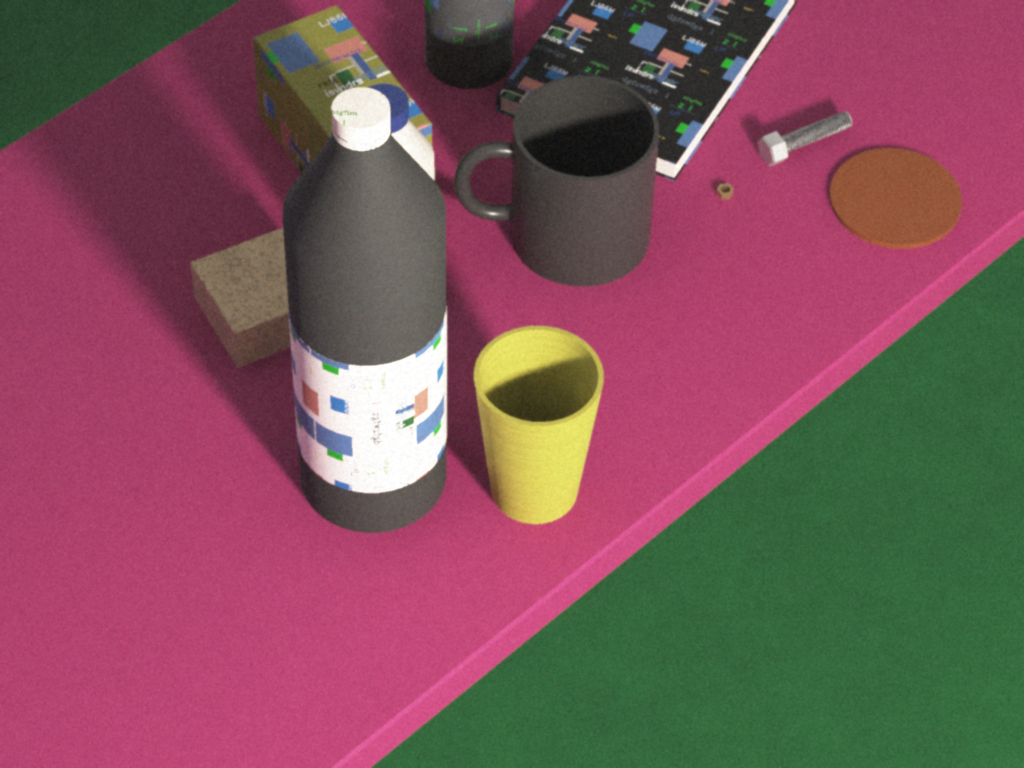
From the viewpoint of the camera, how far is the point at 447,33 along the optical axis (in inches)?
73.06

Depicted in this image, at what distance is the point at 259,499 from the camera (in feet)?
5.479

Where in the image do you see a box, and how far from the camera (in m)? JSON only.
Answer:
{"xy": [246, 297], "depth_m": 1.725}

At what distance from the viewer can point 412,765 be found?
97.08 inches

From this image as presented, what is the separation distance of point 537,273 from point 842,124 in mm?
239

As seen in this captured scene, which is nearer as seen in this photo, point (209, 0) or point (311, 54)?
point (311, 54)

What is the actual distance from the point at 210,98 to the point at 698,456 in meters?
0.435

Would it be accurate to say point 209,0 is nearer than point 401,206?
No

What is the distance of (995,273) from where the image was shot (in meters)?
2.844

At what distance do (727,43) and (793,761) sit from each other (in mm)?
813

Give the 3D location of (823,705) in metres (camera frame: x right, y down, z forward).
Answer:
(0.280, 0.289, 2.513)

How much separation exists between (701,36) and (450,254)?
25.2 cm

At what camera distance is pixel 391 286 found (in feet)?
4.884

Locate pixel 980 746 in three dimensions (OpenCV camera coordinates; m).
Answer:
(0.417, 0.322, 2.489)

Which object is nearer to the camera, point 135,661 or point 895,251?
point 135,661

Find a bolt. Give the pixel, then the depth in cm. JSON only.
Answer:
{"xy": [799, 138], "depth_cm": 184.8}

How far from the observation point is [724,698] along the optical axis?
2.516 meters

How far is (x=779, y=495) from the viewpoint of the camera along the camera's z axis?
266.1 centimetres

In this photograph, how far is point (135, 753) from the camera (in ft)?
5.110
